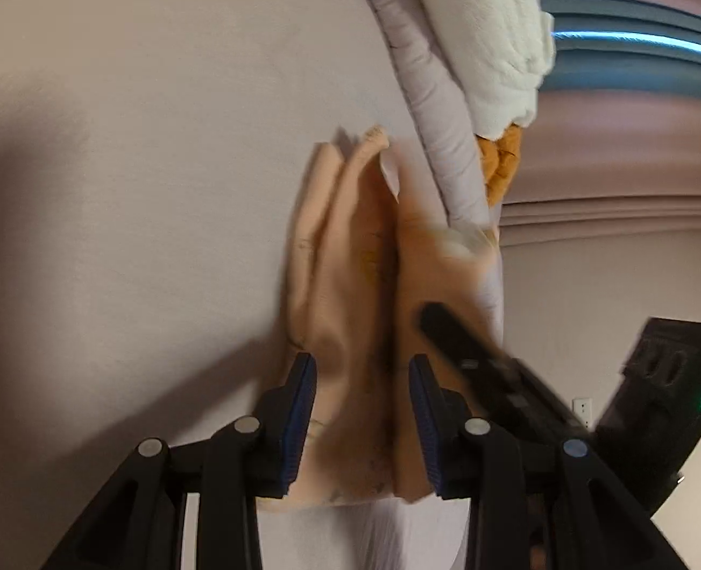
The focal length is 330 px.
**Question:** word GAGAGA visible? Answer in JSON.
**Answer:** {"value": false}

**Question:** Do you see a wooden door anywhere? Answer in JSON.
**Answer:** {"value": false}

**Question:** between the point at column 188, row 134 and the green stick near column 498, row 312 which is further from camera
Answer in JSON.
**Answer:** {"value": null}

